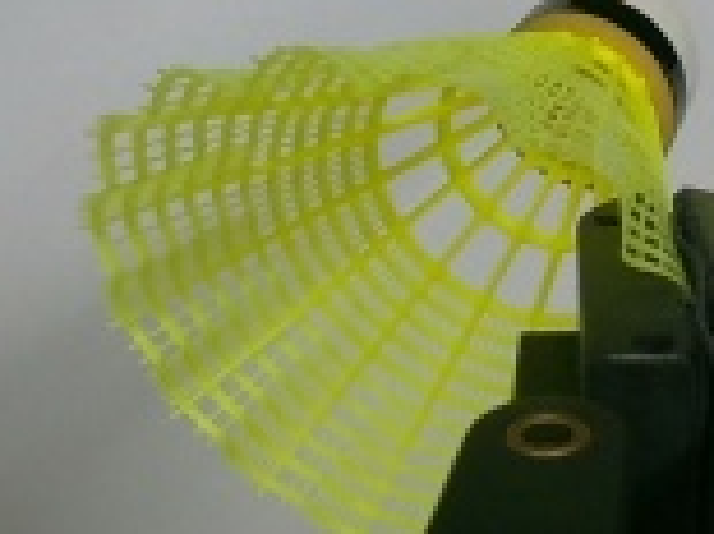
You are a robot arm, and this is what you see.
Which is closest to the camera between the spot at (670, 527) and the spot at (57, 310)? the spot at (670, 527)
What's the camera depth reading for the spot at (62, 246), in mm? 271 mm from the camera.
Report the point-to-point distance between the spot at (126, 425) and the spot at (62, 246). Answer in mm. Just about 48 mm.
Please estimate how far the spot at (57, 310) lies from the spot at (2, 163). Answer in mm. Close to 41 mm.
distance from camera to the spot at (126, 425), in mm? 259 mm.
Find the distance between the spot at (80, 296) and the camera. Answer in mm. Around 268 mm.
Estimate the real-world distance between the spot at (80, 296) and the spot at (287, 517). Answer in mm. Just about 75 mm.
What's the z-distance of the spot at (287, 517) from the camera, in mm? Estimated at 251 mm.
